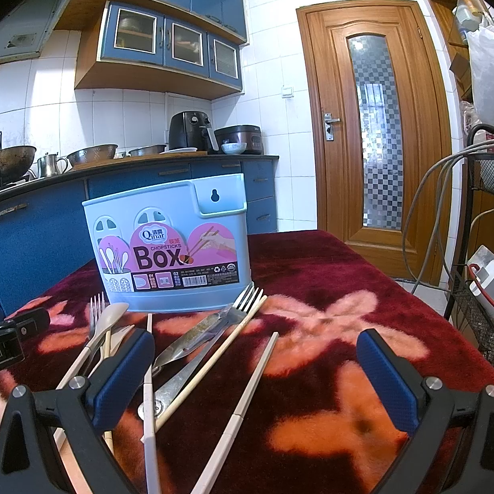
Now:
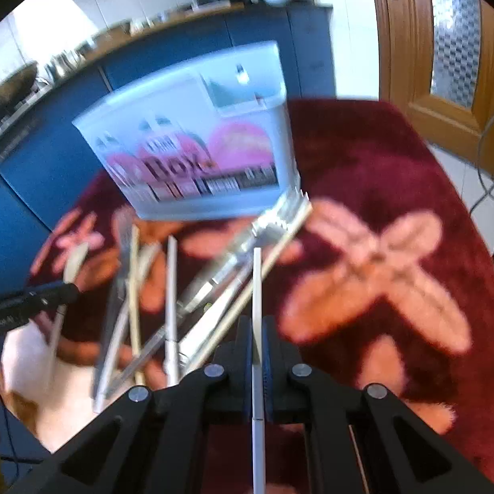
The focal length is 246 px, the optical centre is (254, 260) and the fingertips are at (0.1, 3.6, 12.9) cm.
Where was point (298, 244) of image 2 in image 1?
[258, 320]
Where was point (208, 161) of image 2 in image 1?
[186, 255]
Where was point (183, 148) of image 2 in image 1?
[169, 240]
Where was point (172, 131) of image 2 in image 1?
[163, 223]
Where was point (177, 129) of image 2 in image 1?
[167, 222]
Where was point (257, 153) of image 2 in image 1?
[225, 253]
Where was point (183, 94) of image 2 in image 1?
[177, 195]
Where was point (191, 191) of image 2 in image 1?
[166, 282]
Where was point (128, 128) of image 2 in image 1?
[128, 216]
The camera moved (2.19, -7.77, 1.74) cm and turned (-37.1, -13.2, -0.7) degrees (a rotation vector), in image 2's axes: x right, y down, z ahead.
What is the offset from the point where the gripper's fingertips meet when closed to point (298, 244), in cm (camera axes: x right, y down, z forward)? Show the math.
Same point in image 1: (258, 320)
Lens distortion: small
Without the rotation = (258, 320) rotated by (37.1, 13.2, 0.7) degrees = (320, 152)
Shift in y = 152 - 244 = -92 px
Pixels from centre = 152 - 260 = -108 px
Depth = (focal length · move down - pixels from centre · move ahead) / shift = (246 · (-7.77) - (-108) · 1.74) / (-92) = (-1911.42 - (-187.92)) / (-92) = -1723.5 / (-92) = 18.7 cm
Right of the camera = (x - centre x) · depth / focal length = (298 - 254) · 18.7 / 246 = 3.3 cm
Down from the camera = (y - centre y) · depth / focal length = (244 - 260) · 18.7 / 246 = -1.2 cm
From the fingertips = (right, down, depth) - fingertips = (3.3, -1.2, 18.7) - (0.1, 3.6, 12.9) = (3.2, -4.8, 5.8) cm
Would the fingertips close on that exact spot? no
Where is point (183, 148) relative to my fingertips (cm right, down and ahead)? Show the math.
Same point in image 1: (169, 240)
Lens distortion: too large to triangulate
Depth by eye ≈ 17.6 cm
Right of the camera ≈ -5.7 cm
Down from the camera ≈ -9.0 cm
From the fingertips = (right, down, depth) - fingertips = (-5.7, -9.0, 17.6) - (0.1, 3.6, 12.9) = (-5.8, -12.6, 4.7) cm
Would the fingertips close on that exact spot? no
